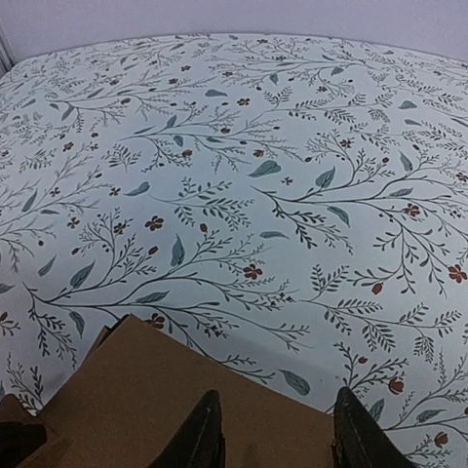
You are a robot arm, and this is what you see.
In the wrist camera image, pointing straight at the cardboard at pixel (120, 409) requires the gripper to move down.
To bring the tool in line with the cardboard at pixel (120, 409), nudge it left.
